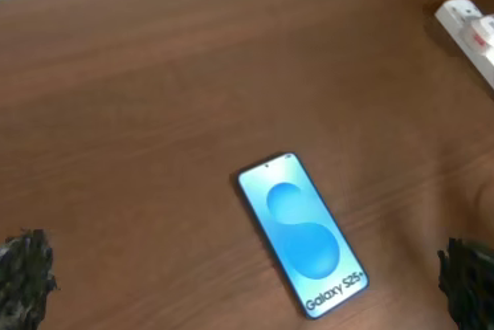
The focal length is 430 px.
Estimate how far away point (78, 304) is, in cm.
37.1
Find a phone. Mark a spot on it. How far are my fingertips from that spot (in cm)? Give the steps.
Where the fingertips would meet: at (249, 257), depth: about 9.5 cm
Phone: at (322, 268), depth: about 42.4 cm
Ahead = object depth - fingertip depth = 42.4 - 9.5 = 32.9 cm
Right of the fingertips: about 6.9 cm
Down from the fingertips: about 12.7 cm
Straight-line distance = sqrt(ahead^2 + right^2 + down^2) = sqrt(32.9^2 + 6.9^2 + 12.7^2) = 35.9 cm
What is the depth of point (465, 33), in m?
0.633
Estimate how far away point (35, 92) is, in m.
0.464
